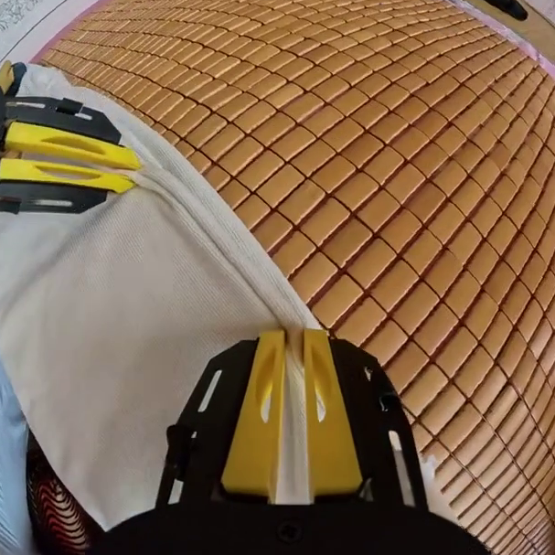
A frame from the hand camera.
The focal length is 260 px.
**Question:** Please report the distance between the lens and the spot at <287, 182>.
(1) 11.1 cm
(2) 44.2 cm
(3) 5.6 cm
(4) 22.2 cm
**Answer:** 4

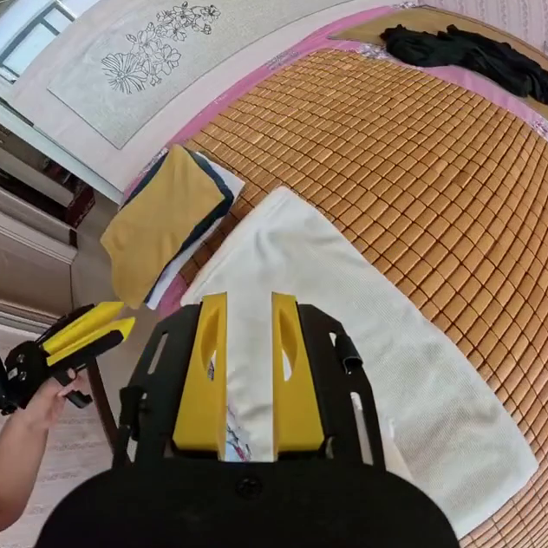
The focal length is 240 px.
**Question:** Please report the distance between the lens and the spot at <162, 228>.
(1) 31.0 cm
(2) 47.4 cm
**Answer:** 2

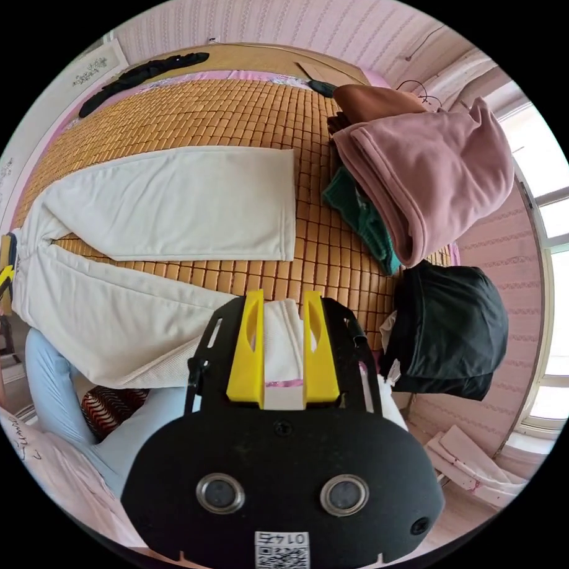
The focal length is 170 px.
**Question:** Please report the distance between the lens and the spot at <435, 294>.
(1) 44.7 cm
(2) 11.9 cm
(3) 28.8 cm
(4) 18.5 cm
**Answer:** 3

